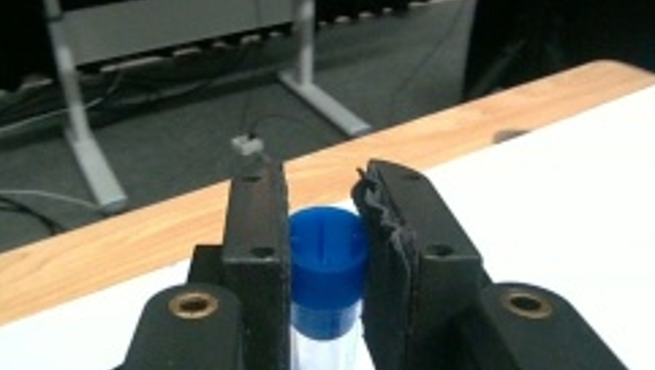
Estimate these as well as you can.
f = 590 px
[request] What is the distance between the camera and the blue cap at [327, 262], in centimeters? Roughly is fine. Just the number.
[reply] 9
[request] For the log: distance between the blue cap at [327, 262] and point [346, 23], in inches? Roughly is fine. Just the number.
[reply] 102
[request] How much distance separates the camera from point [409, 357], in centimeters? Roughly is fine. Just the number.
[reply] 8
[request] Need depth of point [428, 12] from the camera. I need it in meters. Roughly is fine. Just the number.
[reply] 2.73
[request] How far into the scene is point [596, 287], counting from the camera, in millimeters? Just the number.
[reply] 384
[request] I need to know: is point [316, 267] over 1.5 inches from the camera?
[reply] Yes.
